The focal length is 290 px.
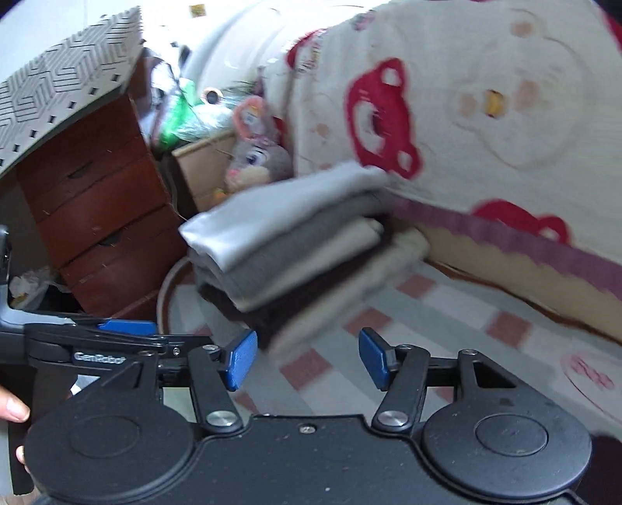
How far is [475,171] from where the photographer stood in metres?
0.389

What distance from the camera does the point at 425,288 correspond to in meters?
0.518

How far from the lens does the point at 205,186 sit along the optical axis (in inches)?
33.72

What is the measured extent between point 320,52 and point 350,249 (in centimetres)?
51.9

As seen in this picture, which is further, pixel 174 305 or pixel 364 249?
pixel 174 305

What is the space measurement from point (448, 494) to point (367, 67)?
24.58 inches

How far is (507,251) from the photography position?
1.323 feet

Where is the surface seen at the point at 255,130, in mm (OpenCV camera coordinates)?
(-146, -404, 771)

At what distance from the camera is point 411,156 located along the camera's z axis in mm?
489

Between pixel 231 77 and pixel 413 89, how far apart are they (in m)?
0.881

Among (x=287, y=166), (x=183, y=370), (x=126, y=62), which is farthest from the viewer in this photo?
(x=287, y=166)

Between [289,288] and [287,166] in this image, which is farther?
[287,166]

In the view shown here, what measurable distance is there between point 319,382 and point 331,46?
2.335 feet

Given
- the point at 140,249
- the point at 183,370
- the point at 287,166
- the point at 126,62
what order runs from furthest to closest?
1. the point at 287,166
2. the point at 140,249
3. the point at 126,62
4. the point at 183,370

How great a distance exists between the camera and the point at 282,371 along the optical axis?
45.1 centimetres

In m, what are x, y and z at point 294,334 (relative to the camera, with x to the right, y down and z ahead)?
(-0.018, 0.107, 0.467)

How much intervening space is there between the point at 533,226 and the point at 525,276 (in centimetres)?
9.5

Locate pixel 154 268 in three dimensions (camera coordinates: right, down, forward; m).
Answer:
(-0.376, -0.001, 0.649)

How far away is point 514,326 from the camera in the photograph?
1.207 feet

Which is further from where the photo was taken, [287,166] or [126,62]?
[287,166]

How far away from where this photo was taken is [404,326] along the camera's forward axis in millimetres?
455

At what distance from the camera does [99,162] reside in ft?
1.614

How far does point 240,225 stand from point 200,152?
534 mm
